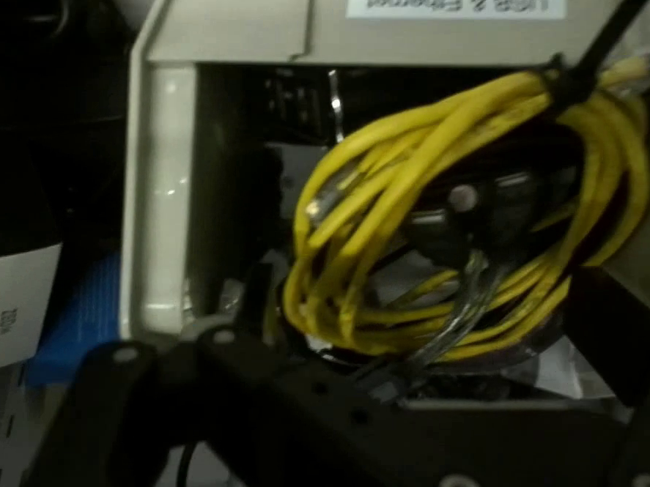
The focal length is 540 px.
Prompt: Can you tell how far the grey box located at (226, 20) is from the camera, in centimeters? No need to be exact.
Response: 16cm

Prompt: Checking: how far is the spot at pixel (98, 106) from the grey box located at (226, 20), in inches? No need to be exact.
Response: 6in

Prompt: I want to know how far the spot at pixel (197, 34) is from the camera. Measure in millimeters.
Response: 160mm

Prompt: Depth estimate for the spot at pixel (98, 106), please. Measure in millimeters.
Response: 281mm

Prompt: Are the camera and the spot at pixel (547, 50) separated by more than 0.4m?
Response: no

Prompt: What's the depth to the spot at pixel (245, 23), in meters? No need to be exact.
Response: 0.16m

